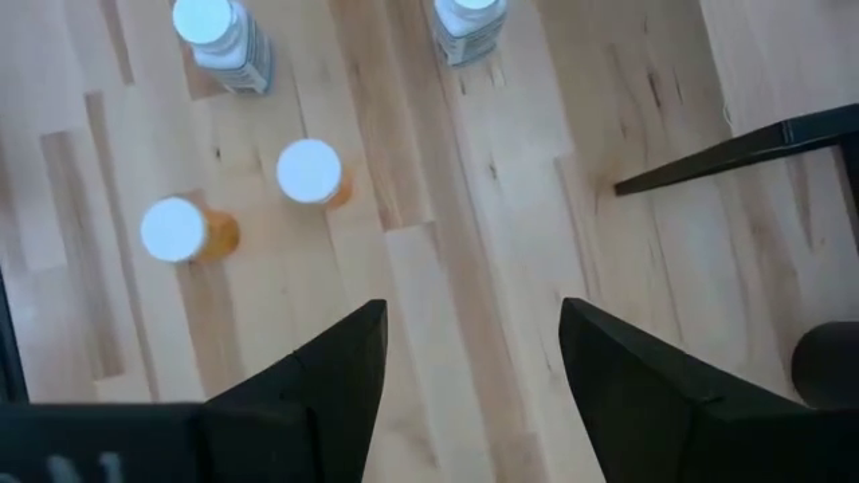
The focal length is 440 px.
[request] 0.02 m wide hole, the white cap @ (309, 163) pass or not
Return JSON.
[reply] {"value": false}
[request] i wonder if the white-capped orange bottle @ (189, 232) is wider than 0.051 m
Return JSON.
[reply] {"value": false}
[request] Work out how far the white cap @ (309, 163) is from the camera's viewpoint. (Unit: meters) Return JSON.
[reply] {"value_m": 0.302}
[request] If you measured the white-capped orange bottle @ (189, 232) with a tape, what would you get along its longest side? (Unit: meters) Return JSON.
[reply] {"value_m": 0.070}
